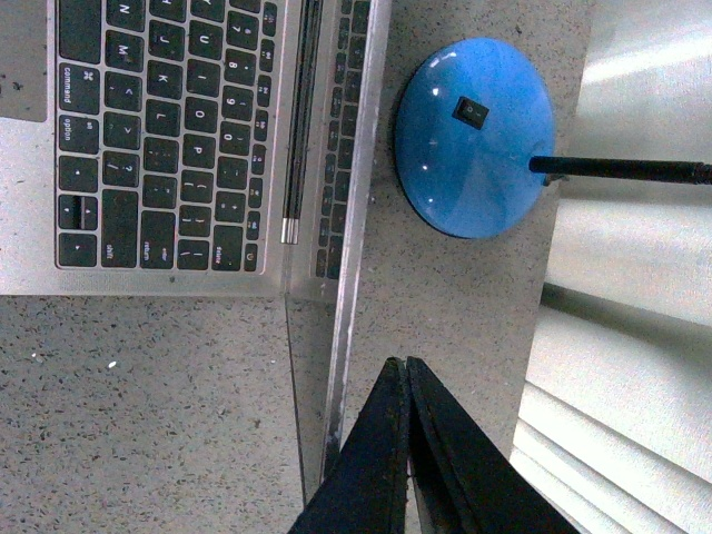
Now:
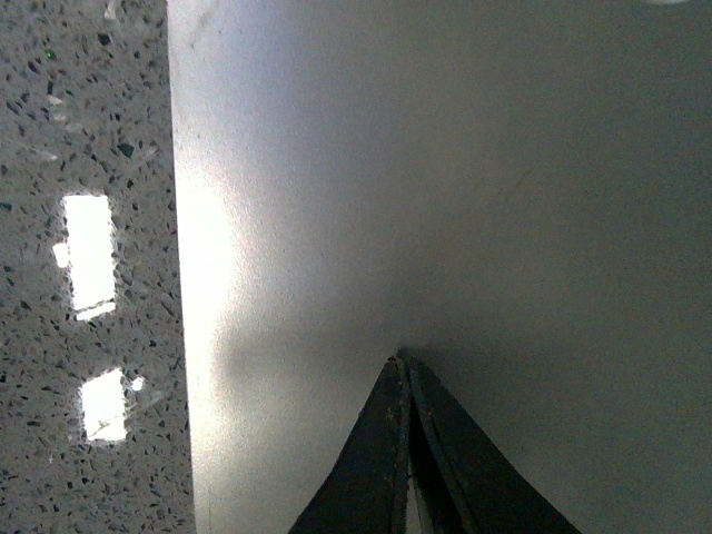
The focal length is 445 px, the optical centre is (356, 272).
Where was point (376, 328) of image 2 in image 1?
out of view
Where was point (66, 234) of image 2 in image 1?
out of view
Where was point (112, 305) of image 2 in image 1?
out of view
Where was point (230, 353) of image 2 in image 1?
out of view
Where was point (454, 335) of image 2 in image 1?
out of view
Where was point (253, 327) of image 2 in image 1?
out of view
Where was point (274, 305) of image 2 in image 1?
out of view
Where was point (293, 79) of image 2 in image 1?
out of view
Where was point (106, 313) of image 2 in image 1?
out of view
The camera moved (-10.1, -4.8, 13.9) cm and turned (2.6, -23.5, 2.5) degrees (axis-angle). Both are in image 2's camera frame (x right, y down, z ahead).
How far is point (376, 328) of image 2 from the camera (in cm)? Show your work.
Match in image 1: out of view, so can't triangulate
Depth ≈ 10.4 cm
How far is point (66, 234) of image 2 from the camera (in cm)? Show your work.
Match in image 1: out of view, so can't triangulate
Depth ≈ 10.8 cm
